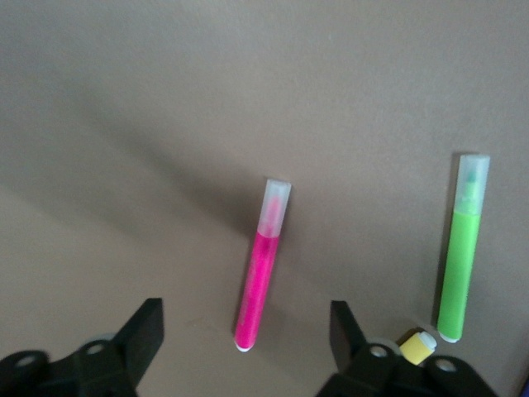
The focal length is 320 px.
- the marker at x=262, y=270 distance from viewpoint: 22 cm
